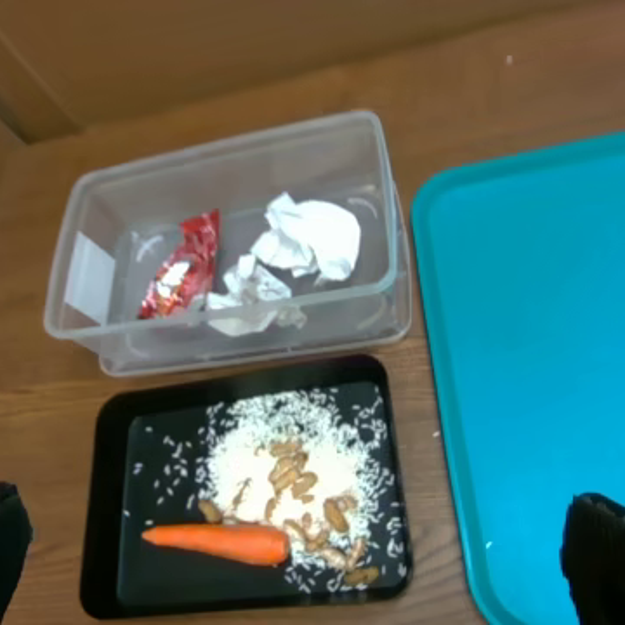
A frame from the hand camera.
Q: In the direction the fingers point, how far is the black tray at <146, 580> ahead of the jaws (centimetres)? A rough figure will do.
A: The along-axis distance from the fingertips to the black tray at <146, 580> works out to 26 cm.
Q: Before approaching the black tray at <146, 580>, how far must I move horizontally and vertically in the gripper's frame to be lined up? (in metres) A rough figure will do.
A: The alignment correction needed for the black tray at <146, 580> in the gripper's frame is 0.13 m to the left and 0.34 m down.
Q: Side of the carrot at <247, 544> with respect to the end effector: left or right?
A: Measured against the claw, the carrot at <247, 544> lies left.
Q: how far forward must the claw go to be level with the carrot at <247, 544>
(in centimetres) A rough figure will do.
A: The approach depth from the fingertips to the carrot at <247, 544> is about 25 cm.
